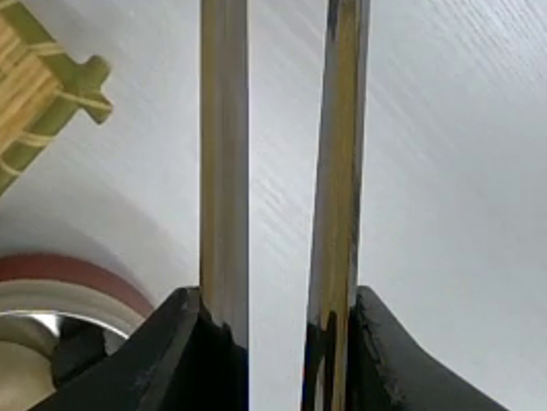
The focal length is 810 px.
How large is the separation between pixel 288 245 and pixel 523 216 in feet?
0.355

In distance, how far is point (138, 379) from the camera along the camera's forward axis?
100mm

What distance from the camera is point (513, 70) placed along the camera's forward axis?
338mm

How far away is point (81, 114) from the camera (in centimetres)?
30.4

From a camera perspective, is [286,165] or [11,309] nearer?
[11,309]

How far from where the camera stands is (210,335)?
0.418 feet

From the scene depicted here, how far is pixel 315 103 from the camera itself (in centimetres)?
32.3

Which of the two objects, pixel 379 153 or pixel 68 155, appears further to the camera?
pixel 379 153

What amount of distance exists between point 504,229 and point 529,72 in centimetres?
7.0

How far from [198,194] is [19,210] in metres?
0.070

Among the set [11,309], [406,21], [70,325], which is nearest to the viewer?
[11,309]

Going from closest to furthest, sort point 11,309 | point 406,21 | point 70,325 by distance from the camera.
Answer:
1. point 11,309
2. point 70,325
3. point 406,21

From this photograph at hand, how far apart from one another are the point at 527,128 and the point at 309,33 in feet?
0.350

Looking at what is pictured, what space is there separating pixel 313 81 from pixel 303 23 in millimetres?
23

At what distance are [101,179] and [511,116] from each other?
174 millimetres

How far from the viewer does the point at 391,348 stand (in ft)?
0.366

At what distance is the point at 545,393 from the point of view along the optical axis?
39.0 centimetres

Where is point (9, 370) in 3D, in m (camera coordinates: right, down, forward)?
(-0.096, 0.060, 0.291)

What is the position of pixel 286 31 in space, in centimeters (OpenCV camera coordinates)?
(0.5, -6.8, 31.2)

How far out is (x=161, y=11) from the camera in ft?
0.984

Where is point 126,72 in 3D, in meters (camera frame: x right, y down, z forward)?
(-0.056, -0.050, 0.303)

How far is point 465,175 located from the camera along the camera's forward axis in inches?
13.67
